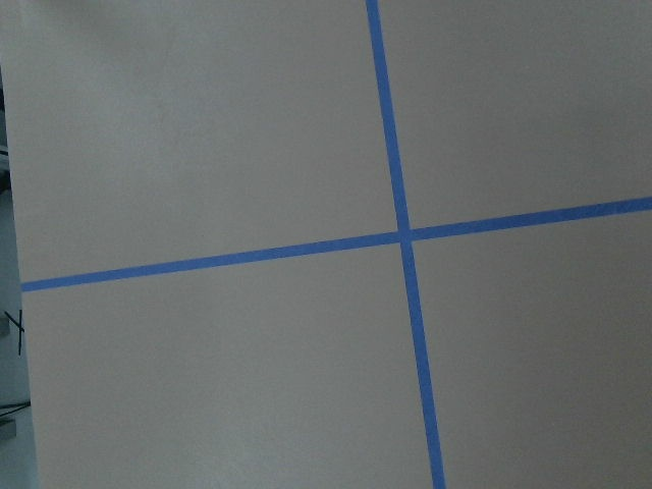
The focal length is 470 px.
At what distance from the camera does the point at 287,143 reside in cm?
42.3

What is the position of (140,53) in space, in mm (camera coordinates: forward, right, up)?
(460, -181, 188)

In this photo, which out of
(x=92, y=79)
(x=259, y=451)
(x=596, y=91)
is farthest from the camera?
(x=92, y=79)

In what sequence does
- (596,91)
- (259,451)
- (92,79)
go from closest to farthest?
(596,91)
(259,451)
(92,79)

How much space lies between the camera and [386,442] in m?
0.400

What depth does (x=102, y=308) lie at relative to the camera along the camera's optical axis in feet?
1.525

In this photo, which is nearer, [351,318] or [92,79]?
[351,318]

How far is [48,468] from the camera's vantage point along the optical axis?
0.478 metres

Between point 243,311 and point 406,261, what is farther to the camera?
point 243,311

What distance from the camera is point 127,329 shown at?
459 mm

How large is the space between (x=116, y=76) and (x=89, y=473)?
39.4 cm

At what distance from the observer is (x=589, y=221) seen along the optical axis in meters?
0.365

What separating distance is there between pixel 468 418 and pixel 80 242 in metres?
0.396

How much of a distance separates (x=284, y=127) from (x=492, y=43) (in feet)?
0.613

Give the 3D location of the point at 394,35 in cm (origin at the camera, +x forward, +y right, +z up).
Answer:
(40.4, 5.9, 18.1)

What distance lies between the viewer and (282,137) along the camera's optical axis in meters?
0.425

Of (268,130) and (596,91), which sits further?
(268,130)

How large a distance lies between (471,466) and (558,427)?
75 millimetres

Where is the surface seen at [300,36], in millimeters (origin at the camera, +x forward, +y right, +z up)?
(423, -23, 188)

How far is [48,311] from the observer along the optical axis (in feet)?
1.570

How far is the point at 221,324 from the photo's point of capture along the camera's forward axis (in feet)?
1.432

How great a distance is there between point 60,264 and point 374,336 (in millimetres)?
322

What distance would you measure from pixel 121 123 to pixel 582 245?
0.427 metres
